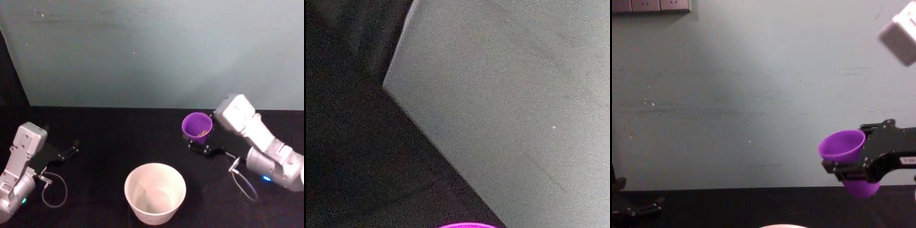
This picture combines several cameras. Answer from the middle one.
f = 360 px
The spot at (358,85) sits 58.2 centimeters from the camera.
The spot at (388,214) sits 40.7 centimeters from the camera.
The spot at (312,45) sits 61.2 centimeters from the camera.
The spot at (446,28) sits 89.2 centimeters from the camera.
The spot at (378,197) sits 42.1 centimeters from the camera.
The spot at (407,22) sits 95.4 centimeters from the camera.
